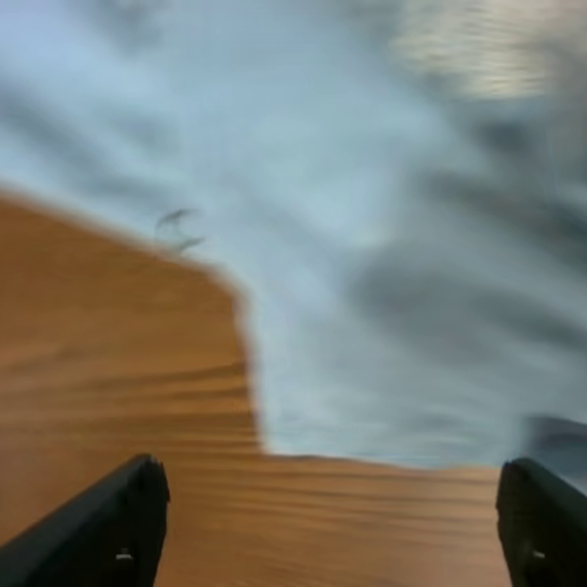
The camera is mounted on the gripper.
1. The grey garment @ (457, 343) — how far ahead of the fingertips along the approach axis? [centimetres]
about 9.1 centimetres
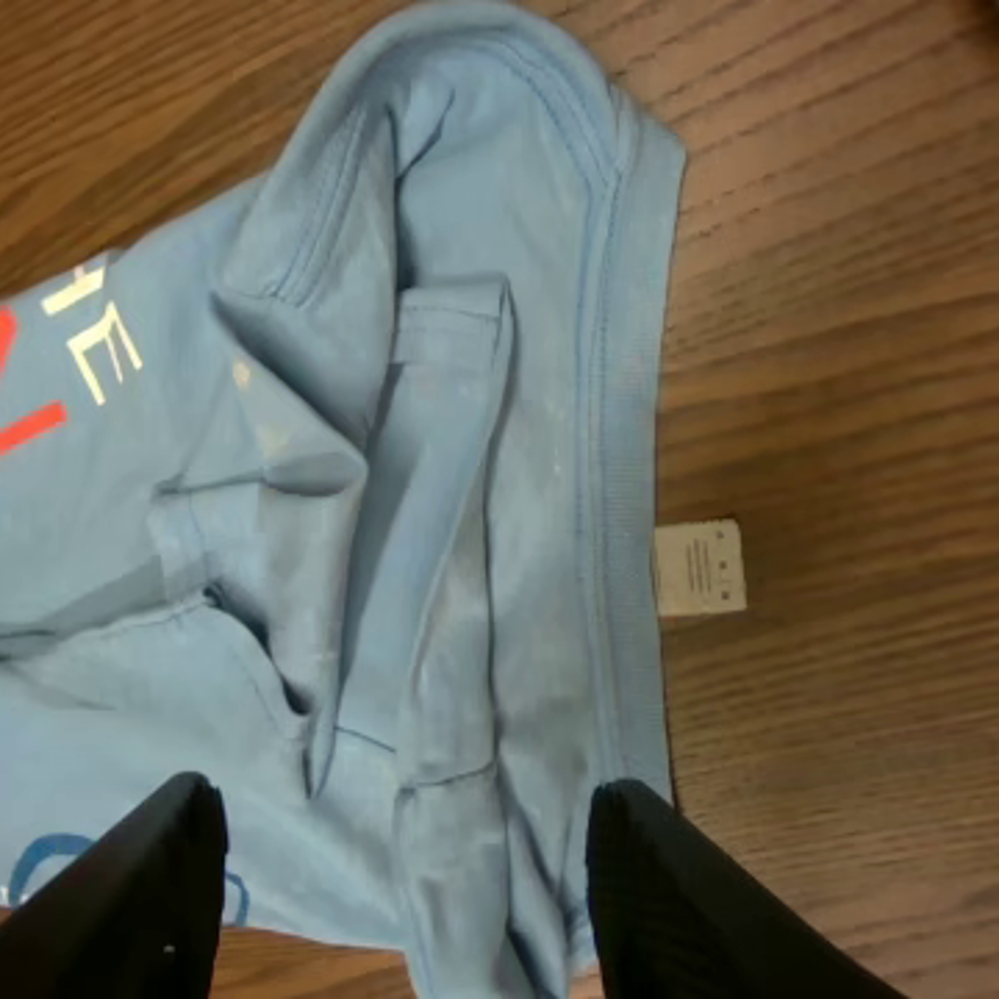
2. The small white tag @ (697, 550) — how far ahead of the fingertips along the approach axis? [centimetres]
about 15.4 centimetres
